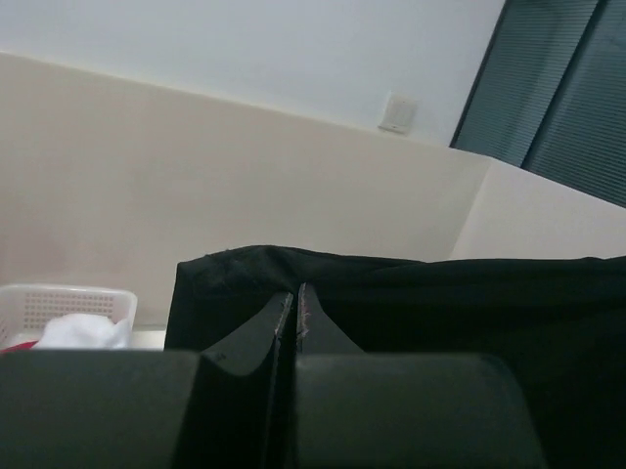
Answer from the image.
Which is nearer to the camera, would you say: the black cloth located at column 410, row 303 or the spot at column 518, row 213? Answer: The black cloth located at column 410, row 303 is closer to the camera.
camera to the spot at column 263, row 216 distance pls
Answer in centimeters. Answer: The spot at column 263, row 216 sits about 89.0 cm away.
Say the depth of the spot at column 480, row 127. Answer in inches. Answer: About 63.1 in from the camera.
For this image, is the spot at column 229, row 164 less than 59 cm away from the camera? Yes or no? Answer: no
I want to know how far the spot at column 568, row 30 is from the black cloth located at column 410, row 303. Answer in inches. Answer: Just about 61.9 in.
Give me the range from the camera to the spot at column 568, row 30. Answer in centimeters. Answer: The depth is 128.4 cm.
